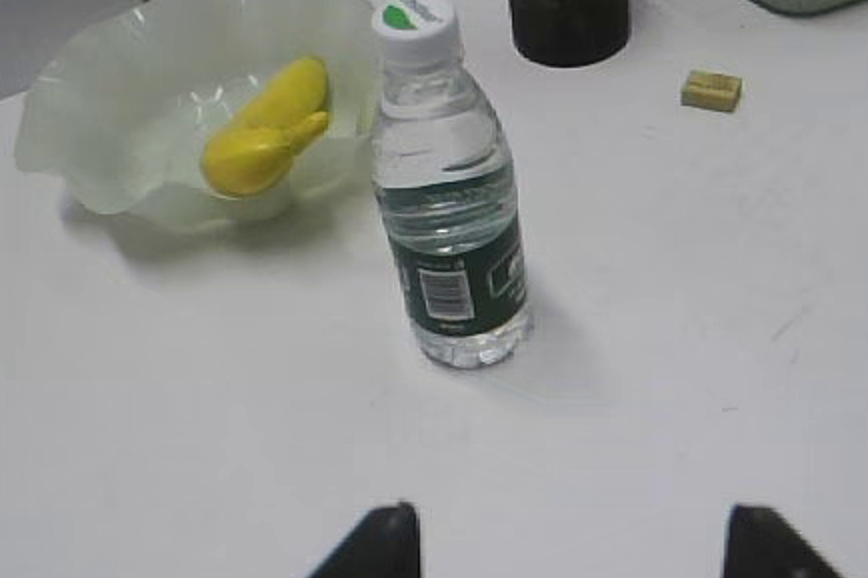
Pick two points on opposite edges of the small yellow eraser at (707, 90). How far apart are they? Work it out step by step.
Real size ~ 3.4 cm
Endpoints: (682, 86), (739, 96)
Apparent size = sqrt((739 - 682)**2 + (96 - 86)**2) = 58 px
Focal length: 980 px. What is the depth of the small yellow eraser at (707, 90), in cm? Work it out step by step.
Depth = focal length * real size / apparent size = 980 * 3.4 / 58 = 57.4 cm
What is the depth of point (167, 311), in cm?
50.8
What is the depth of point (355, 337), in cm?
48.5
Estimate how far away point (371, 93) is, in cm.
58.6
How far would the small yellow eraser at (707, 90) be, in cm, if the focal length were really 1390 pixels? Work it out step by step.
Depth = focal length * real size / apparent size = 1390 * 3.4 / 58 = 81.5 cm
